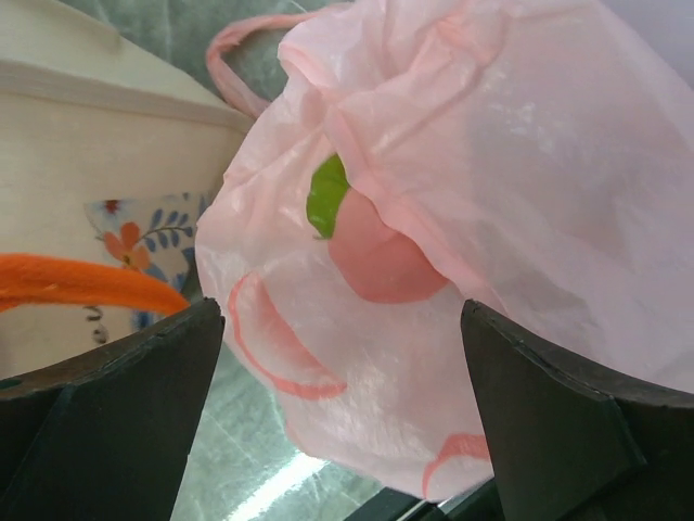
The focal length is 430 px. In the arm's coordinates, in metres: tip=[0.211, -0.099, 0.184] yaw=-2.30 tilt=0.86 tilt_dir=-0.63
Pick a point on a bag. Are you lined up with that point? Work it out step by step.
Bag: at (116, 147)
Going straight down, the gripper lands at: (379, 278)
Offset right in the image ≈ -0.118 m
Offset up in the image ≈ 0.072 m
Image right, in the arm's axes = (cos(yaw), sin(yaw)) = (cos(-2.30), sin(-2.30)) = (-0.666, -0.746)
Image up, in the arm's axes = (-sin(yaw), cos(yaw)) = (0.746, -0.666)
Move = offset right * image right + offset up * image up = -0.118 * (-0.666, -0.746) + 0.072 * (0.746, -0.666) = (0.132, 0.040) m
Target = tip + move = (0.211, -0.099) + (0.132, 0.040) = (0.343, -0.059) m
Length of the move = sqrt(0.132^2 + 0.040^2) = 0.138 m
Lined up (within 0.02 m)? 0.138 >= 0.02, so no
